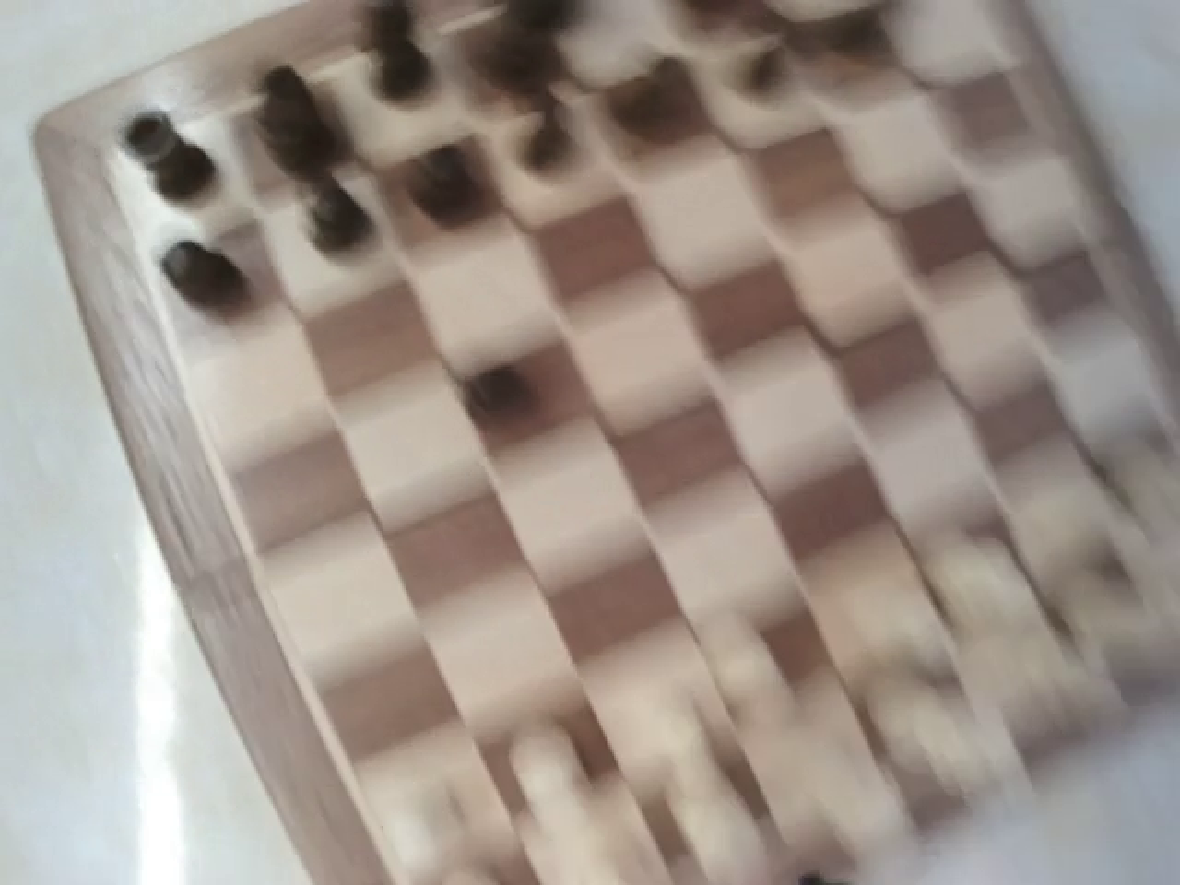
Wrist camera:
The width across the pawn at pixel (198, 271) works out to 1.4 cm.
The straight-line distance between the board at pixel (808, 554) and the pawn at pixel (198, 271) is 16.6 cm.
